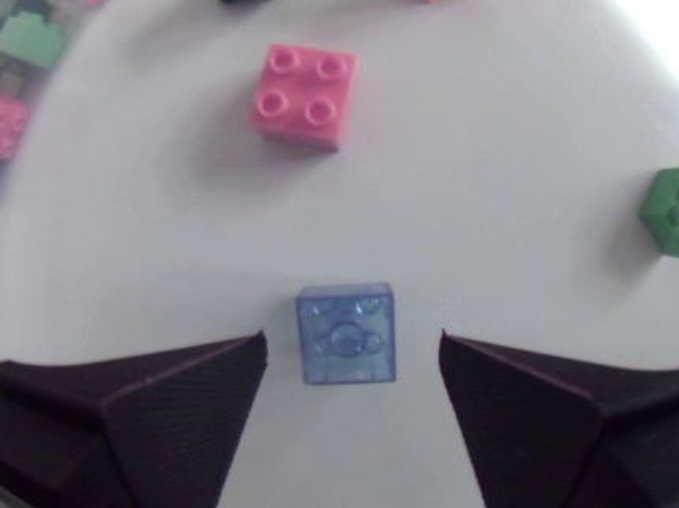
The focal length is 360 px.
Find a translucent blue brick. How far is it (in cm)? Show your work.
Position in the image: (343, 313)
Opposite edges: (301, 335), (394, 332)
Size in the image = √((394 − 301)² + (335 − 332)²) = 93 px
Actual size ≈ 2.9 cm
Depth = focal length × actual size / size in the image = 360 × 2.9 / 93 = 11.2 cm
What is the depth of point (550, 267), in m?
0.133
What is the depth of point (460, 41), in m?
0.124
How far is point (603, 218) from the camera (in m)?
0.131
